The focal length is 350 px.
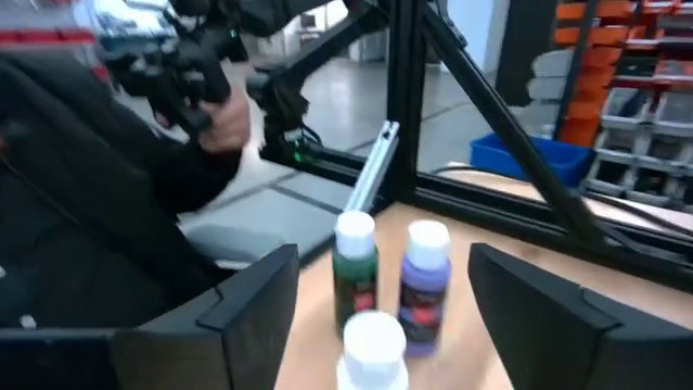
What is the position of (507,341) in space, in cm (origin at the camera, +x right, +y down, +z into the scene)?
(3.9, 3.6, 8.5)

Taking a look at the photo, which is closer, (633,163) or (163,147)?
(163,147)

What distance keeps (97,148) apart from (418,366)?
15.27 inches

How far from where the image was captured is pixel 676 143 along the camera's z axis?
1.46 m

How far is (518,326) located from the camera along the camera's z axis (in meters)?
0.08

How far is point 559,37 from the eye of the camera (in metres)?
1.98

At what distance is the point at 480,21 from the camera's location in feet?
13.12

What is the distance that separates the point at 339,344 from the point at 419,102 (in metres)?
0.28

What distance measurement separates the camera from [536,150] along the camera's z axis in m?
0.36

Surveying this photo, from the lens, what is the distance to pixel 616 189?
1.62m

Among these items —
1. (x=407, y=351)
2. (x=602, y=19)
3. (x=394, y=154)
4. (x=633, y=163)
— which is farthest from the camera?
(x=602, y=19)

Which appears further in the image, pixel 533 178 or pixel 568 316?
pixel 533 178

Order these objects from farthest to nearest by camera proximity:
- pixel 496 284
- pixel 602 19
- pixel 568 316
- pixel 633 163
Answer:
pixel 602 19, pixel 633 163, pixel 496 284, pixel 568 316

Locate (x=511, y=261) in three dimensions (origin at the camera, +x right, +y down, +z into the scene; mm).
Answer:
(42, 17, 89)

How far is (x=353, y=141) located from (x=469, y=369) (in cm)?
270.5

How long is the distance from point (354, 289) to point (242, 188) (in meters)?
2.29

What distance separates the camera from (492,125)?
0.37 m

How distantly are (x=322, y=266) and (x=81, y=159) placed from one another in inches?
10.86

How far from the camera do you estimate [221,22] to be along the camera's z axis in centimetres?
37.2

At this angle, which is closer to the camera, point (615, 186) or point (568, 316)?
point (568, 316)

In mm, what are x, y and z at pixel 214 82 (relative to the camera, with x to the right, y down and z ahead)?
(-136, -116, 362)

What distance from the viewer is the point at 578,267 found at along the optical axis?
1.123 ft

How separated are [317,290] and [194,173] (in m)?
0.26
